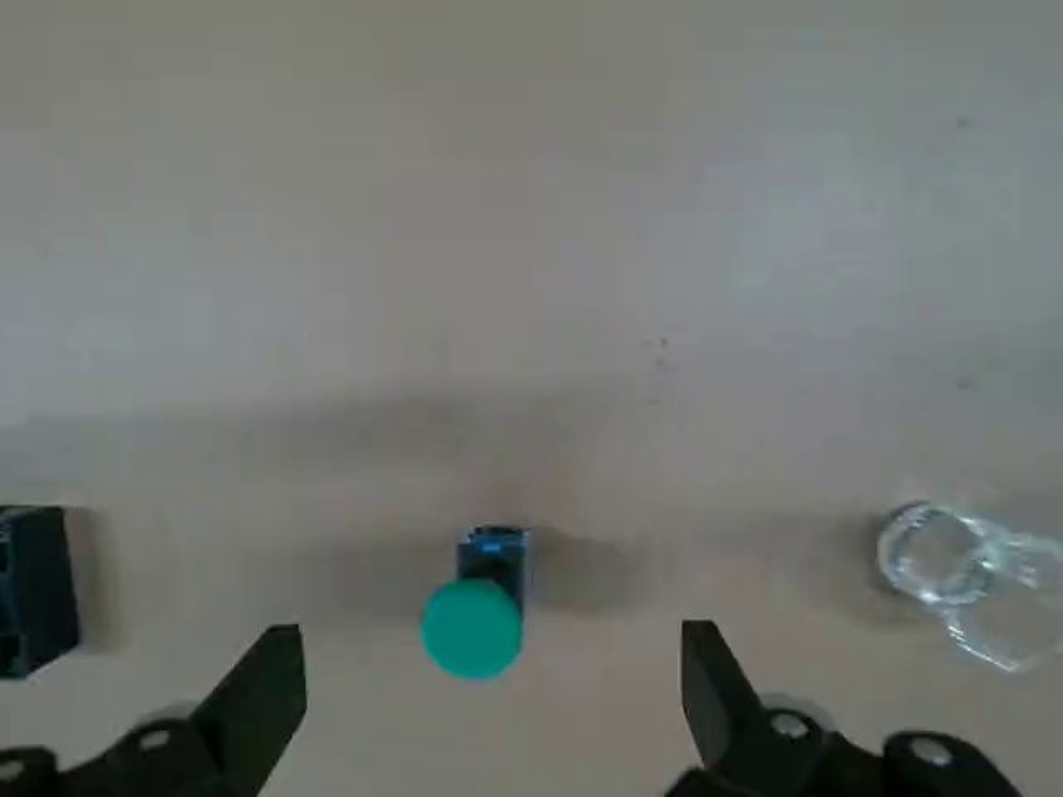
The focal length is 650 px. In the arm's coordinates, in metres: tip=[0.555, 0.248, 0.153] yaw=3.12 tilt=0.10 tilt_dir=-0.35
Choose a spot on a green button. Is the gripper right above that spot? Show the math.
Green button: at (470, 626)
Spot straight below the gripper: (547, 490)
Gap right in the picture ~ -0.023 m
Gap up in the picture ~ -0.036 m
Picture right, in the arm's axes = (cos(yaw), sin(yaw)) = (cos(3.12), sin(3.12)) = (-1.000, 0.022)
Picture up, in the arm's axes = (-sin(yaw), cos(yaw)) = (-0.022, -1.000)
Move = gap right * picture right + gap up * picture up = -0.023 * (-1.000, 0.022) + (-0.036) * (-0.022, -1.000) = (0.024, 0.035) m
New position = tip + move = (0.555, 0.248) + (0.024, 0.035) = (0.579, 0.283) m
Distance to move = sqrt(0.024**2 + 0.035**2) = 0.042 m
Lined up (within 0.02 m)? 0.042 >= 0.02, so no
